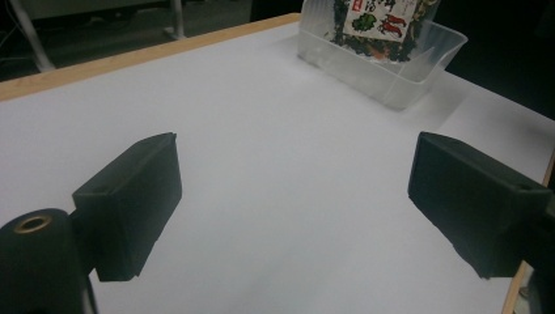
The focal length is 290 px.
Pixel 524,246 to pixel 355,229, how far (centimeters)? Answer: ~20.8 cm
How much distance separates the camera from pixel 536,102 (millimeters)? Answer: The depth is 513 mm.
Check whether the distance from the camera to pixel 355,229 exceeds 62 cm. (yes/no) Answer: no
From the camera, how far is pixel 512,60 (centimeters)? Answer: Roughly 51.5 cm from the viewpoint.
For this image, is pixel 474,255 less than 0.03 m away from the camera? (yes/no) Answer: no
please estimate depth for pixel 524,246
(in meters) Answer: I'd say 0.068 m.
